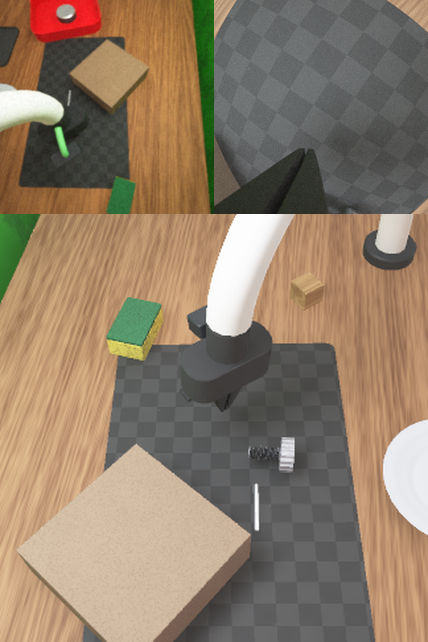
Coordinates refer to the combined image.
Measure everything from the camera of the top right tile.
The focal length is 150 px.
Which is further into the scene, the surface at (241, 143) or the surface at (296, 9)?
Answer: The surface at (241, 143) is the more distant one.
What is the depth value of the surface at (258, 202)?
Answer: Its depth is about 5.0 centimetres.
Q: distance between the surface at (258, 202) and the surface at (232, 16)?
Answer: Around 18.0 centimetres, point to point.
Camera distance of the surface at (216, 113)?
Answer: That's 15.8 centimetres.
How far does the surface at (232, 16) lie from the point of view of this shot?
Answer: Depth: 13.3 centimetres.
How far does the camera sit from the surface at (277, 55)?
Answer: 13.4 centimetres, roughly.
Give me the depth of the surface at (302, 83).
Answer: The surface at (302, 83) sits about 13.5 centimetres away.
Can you measure the surface at (277, 55) to the surface at (296, 9)?
Answer: Around 4.9 centimetres, point to point.
